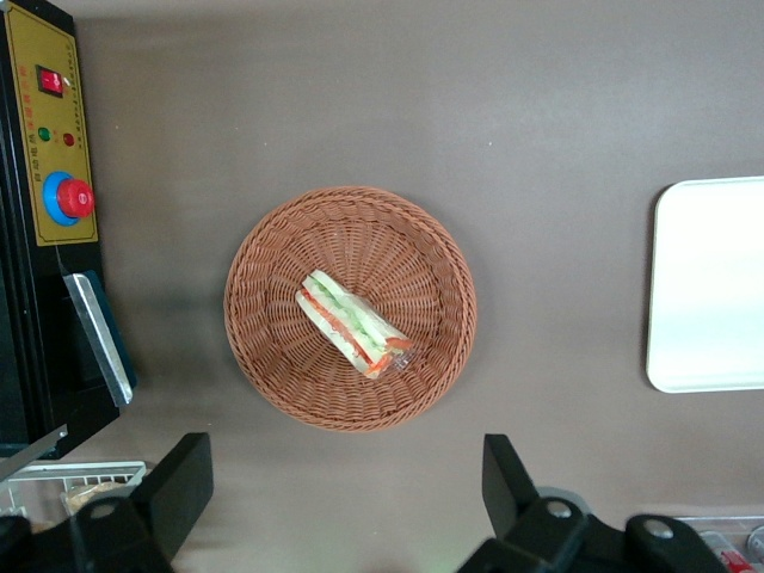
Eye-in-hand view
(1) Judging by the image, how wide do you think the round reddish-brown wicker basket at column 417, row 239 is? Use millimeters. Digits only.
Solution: 291
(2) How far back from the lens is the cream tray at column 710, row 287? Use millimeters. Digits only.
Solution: 568
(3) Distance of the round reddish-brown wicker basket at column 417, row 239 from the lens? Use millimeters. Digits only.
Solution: 543
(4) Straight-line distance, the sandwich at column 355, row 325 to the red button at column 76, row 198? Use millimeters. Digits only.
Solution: 341
